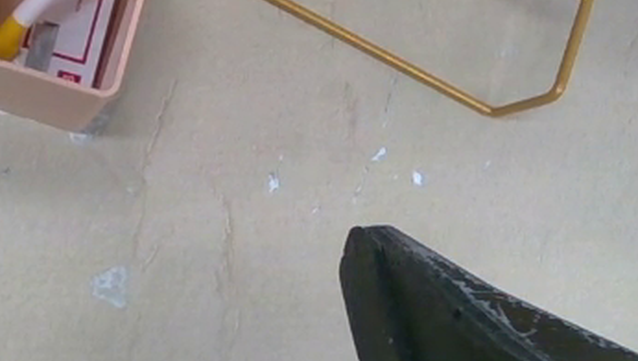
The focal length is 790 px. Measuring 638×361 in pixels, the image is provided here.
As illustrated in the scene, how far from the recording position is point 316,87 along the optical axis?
1.225 ft

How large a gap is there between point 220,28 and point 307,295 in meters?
0.126

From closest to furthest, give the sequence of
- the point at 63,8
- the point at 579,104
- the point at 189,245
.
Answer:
the point at 63,8 < the point at 189,245 < the point at 579,104

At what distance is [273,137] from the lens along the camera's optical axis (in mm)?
363

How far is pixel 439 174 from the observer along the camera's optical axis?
15.52 inches

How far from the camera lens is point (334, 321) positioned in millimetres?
368

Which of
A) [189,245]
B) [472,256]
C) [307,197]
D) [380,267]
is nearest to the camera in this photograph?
[380,267]

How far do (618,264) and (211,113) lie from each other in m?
0.218

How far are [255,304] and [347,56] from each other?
0.123 metres

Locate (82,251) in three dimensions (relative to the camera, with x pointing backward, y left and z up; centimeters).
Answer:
(-32.6, 10.0, -3.0)

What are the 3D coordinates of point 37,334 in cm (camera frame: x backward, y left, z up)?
(-31.6, 11.5, -6.4)

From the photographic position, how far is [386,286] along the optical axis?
0.446 feet

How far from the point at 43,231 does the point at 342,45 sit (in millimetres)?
163

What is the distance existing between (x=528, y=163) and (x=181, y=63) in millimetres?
179

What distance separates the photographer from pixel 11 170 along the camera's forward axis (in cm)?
31.6

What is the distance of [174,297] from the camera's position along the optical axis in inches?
13.38

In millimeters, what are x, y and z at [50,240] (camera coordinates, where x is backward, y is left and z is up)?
(-321, 112, -26)

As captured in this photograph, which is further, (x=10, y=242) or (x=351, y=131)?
(x=351, y=131)

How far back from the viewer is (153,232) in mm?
338

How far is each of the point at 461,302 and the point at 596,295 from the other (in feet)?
1.085

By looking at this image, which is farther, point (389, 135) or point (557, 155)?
point (557, 155)

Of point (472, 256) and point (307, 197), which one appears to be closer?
point (307, 197)

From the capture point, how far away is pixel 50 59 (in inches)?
12.22
